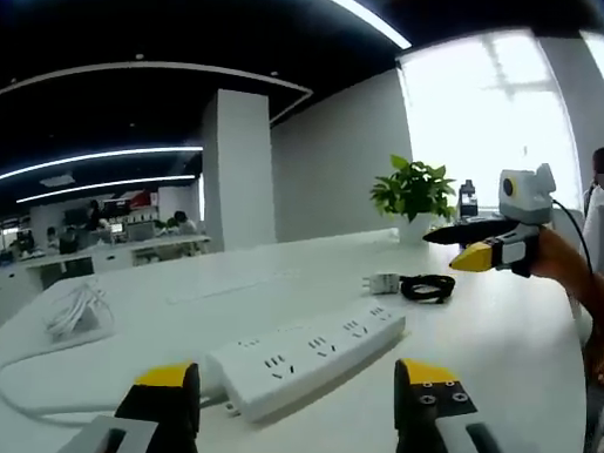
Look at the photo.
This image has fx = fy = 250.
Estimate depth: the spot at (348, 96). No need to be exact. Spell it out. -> Two hundred seventy-nine centimetres
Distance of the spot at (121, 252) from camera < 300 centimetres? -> Yes
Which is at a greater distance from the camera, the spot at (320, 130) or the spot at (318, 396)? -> The spot at (320, 130)
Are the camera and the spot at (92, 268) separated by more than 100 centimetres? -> Yes
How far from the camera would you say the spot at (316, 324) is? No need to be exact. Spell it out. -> Twenty-three centimetres
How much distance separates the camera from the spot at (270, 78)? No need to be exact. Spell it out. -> Two hundred sixty-nine centimetres
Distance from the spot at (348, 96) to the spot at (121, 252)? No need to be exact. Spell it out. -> Three hundred four centimetres
